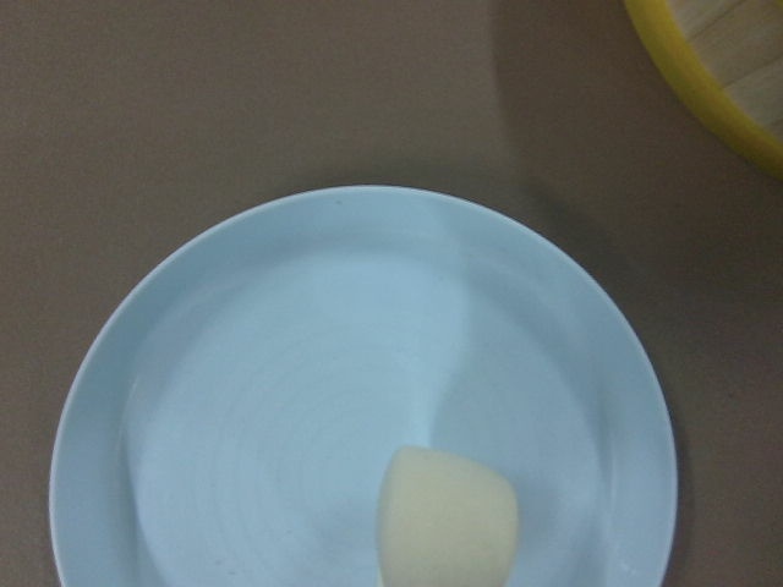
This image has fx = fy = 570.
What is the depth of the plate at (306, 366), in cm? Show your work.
Actual size ≈ 17.1 cm
Edge pixels: (72, 387), (658, 387)
Apparent size = 658 - 72 = 586 px
Depth = focal length × actual size / apparent size = 570 × 17.1 / 586 = 16.6 cm
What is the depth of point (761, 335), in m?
0.193
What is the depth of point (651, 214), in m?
0.191
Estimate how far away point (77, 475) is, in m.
0.166
